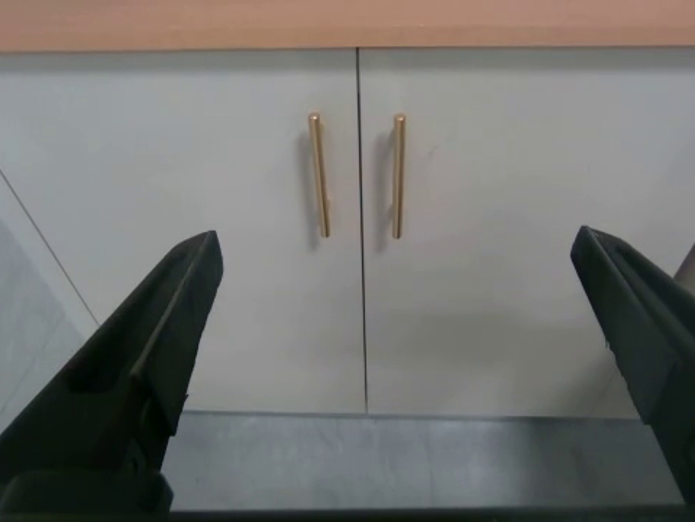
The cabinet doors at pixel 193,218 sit 56.6 centimeters from the camera.
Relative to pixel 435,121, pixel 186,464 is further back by 45.2 centimeters.
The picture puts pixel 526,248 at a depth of 57.3 centimeters.
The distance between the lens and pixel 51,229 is 59.3 centimeters.
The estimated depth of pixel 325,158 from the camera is 49.9 centimeters.
